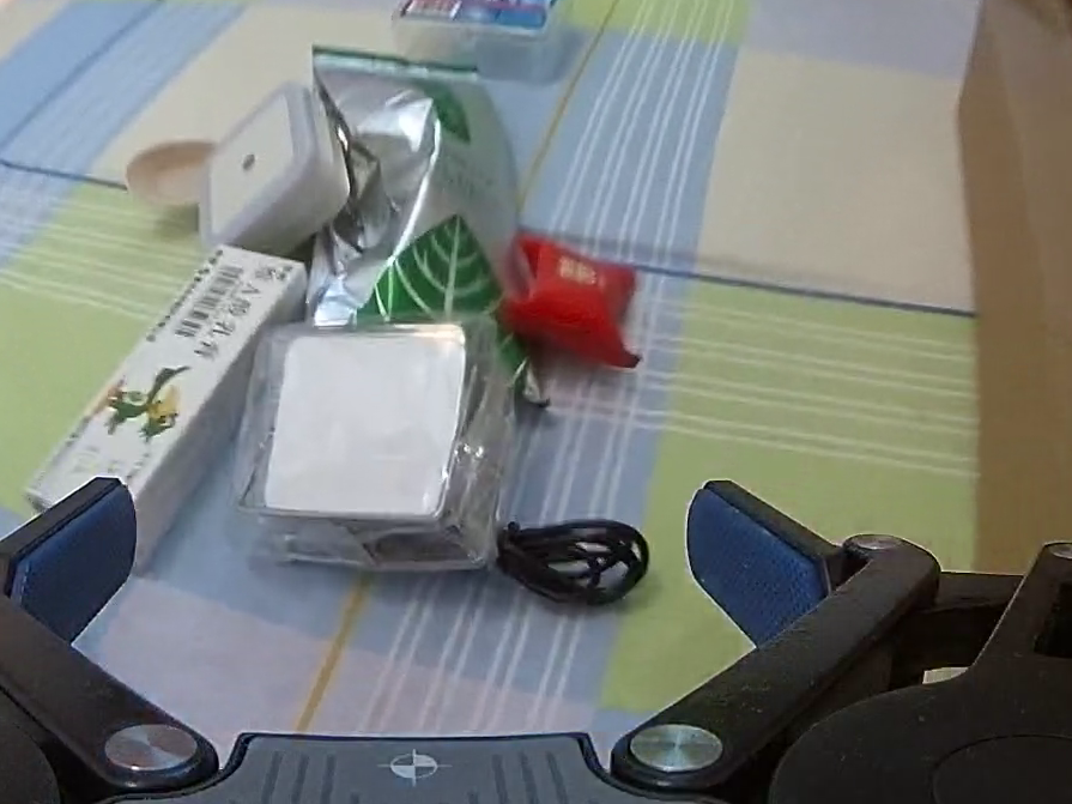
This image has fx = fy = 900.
<question>Answer true or false: the white square night light is to the right of the red packet @ column 564, row 303.</question>
<answer>false</answer>
<question>Which edge of the image, left or right, should be trimmed inward to remove the red packet @ column 564, row 303 while keeping the white square night light?</question>
<answer>right</answer>
